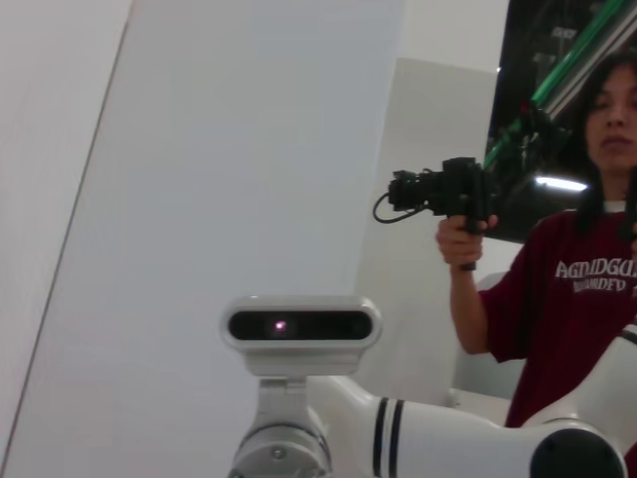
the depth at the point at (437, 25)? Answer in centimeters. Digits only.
215
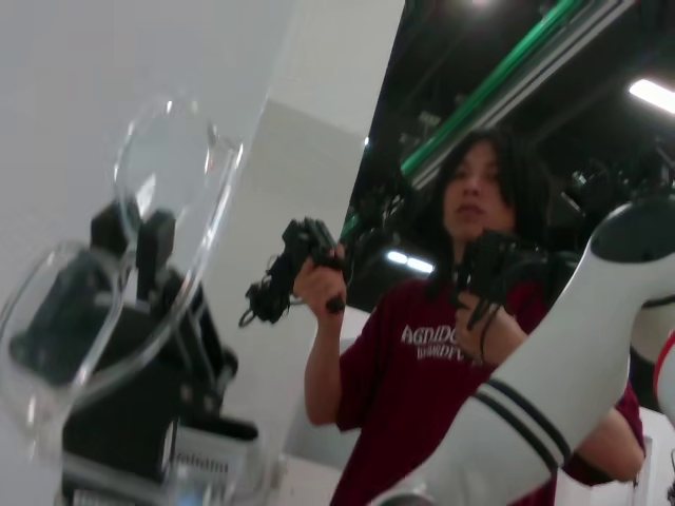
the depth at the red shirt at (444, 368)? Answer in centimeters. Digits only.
99
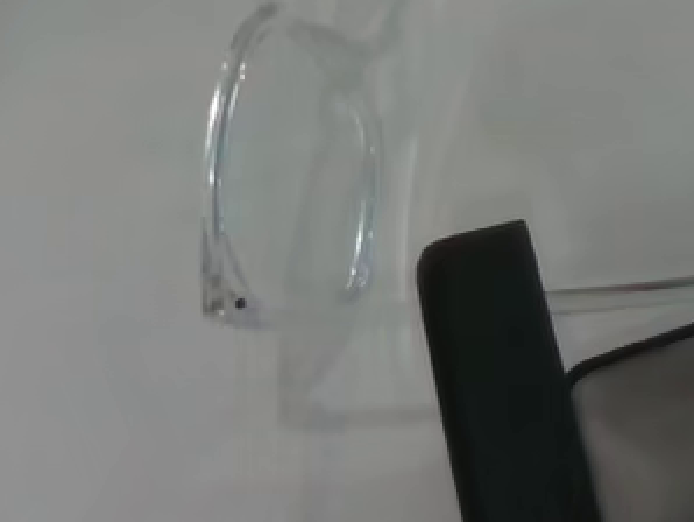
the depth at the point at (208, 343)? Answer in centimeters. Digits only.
31
